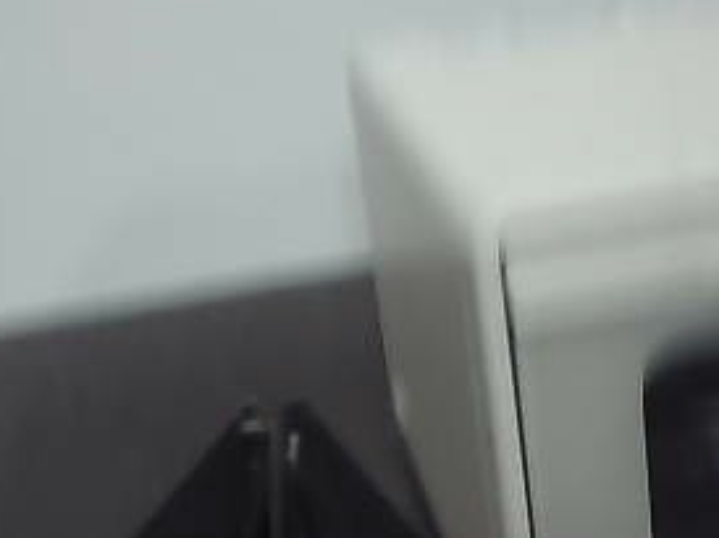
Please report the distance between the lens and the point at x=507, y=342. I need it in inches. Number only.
12.3
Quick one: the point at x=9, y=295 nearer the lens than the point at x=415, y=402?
No
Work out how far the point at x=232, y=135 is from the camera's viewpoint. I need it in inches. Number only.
28.3
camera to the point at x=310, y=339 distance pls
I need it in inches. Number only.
27.3
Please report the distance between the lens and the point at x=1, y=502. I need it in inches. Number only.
23.0
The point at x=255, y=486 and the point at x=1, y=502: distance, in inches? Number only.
20.2
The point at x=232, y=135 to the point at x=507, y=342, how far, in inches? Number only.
17.0
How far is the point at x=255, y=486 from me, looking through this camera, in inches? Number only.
4.2
